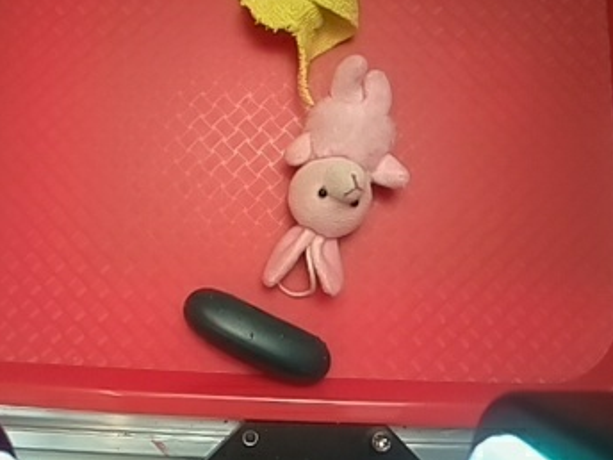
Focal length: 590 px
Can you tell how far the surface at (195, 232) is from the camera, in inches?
11.2 in from the camera.

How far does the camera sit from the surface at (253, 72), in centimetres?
Close to 29.6 cm.

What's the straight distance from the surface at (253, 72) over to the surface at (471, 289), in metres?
Roughly 0.151 m.

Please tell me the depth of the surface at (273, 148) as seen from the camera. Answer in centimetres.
29.3 cm from the camera.

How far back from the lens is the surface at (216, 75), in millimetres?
294 mm.

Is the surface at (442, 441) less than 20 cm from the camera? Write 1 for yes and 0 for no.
0

